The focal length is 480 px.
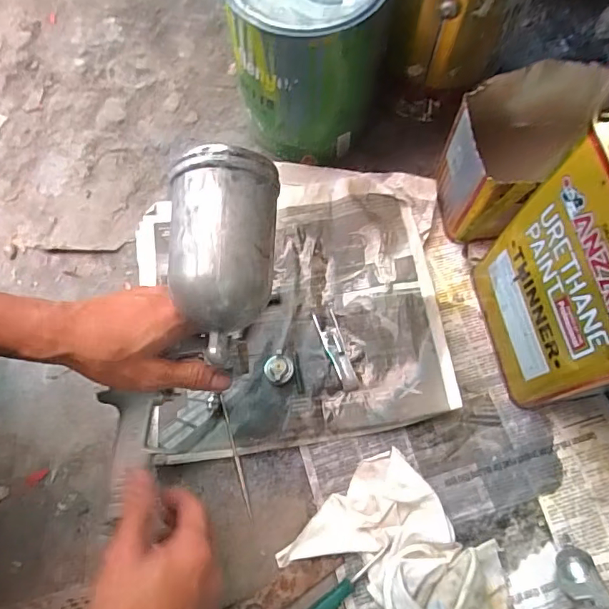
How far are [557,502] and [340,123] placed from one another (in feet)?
1.515

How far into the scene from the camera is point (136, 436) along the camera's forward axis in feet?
1.213

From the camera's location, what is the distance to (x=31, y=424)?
19.99 inches

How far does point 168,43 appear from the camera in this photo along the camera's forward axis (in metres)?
0.670

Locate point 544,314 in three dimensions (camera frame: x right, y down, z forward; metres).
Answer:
(0.207, 0.008, 0.413)

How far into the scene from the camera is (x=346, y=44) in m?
0.445

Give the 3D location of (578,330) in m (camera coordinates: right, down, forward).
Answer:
(0.212, 0.020, 0.369)

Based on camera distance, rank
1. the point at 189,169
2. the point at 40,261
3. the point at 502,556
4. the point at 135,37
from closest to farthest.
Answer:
1. the point at 189,169
2. the point at 502,556
3. the point at 40,261
4. the point at 135,37

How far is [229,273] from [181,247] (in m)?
0.037

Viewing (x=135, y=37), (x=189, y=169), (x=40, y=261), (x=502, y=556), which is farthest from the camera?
(x=135, y=37)

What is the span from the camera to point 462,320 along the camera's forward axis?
53.6 cm

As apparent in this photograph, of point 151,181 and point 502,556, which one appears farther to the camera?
point 151,181

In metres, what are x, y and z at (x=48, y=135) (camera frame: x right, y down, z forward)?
(-0.329, -0.217, 0.613)

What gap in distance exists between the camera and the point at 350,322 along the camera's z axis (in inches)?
21.05

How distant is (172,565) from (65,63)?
0.649 m

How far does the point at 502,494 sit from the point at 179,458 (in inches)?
12.76

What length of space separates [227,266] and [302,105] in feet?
0.944

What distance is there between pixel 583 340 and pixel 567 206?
0.338ft

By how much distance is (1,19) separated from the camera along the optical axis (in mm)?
678

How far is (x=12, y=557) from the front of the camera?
461mm

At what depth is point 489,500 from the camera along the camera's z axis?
475 millimetres

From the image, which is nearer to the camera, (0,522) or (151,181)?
(0,522)

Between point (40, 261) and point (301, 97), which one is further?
point (40, 261)
